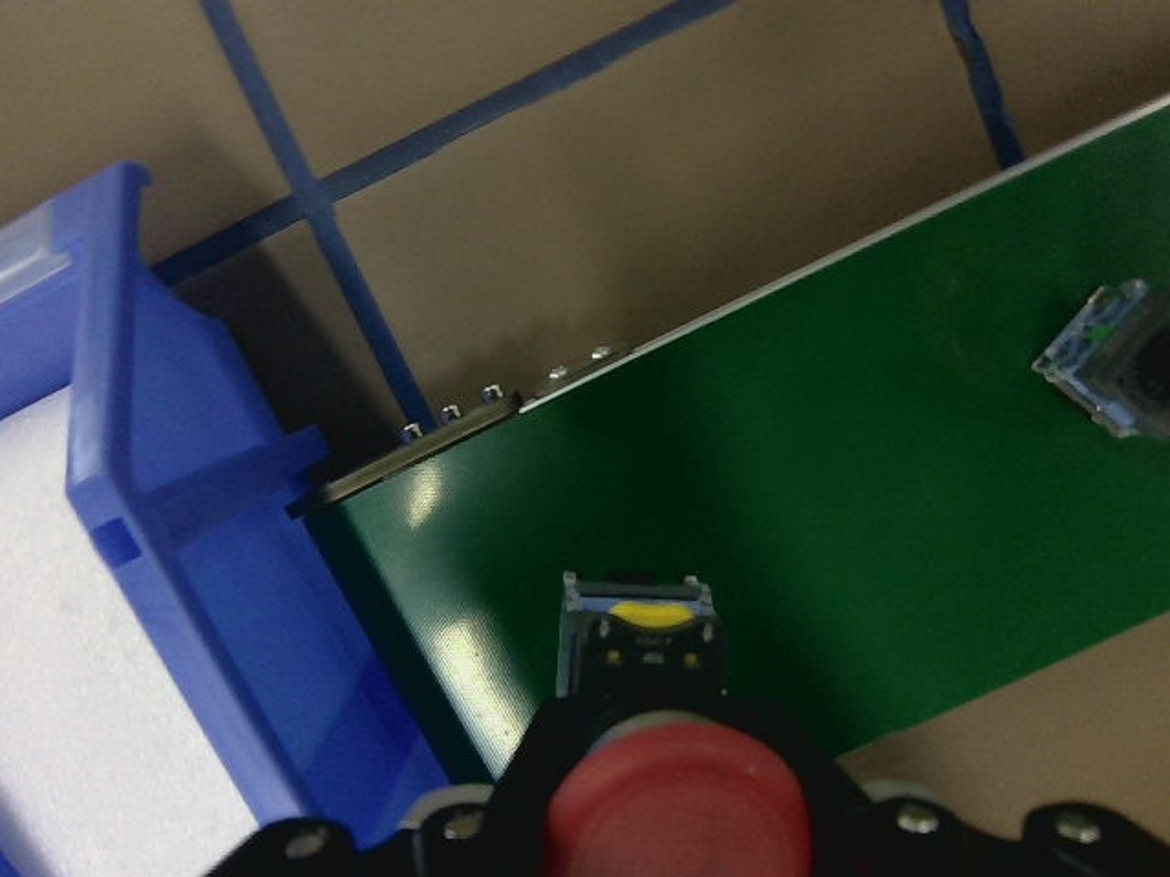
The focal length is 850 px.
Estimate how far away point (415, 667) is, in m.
0.271
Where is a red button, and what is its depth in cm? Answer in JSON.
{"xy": [688, 799], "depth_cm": 11.6}
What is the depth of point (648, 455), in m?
0.260
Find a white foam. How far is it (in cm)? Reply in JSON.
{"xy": [116, 786], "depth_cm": 32.2}
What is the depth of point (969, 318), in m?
0.253
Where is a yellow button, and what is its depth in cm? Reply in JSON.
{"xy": [651, 616], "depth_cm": 16.1}
